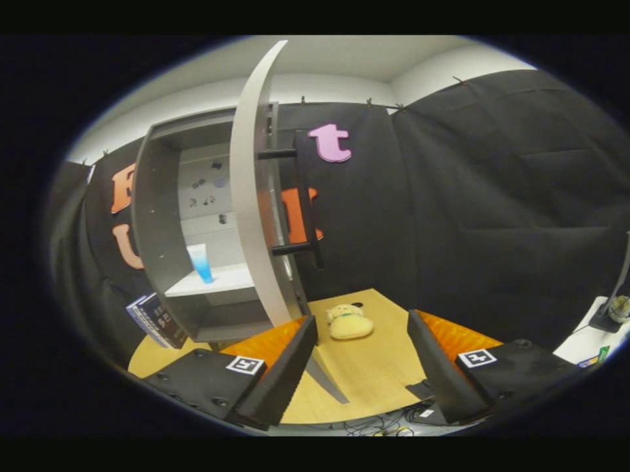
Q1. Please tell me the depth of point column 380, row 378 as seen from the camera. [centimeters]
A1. 43.0 centimetres.

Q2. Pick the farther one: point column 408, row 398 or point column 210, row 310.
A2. Point column 210, row 310.

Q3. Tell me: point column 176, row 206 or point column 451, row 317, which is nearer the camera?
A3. Point column 176, row 206.

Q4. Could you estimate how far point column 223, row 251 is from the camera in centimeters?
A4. 79.7 centimetres.

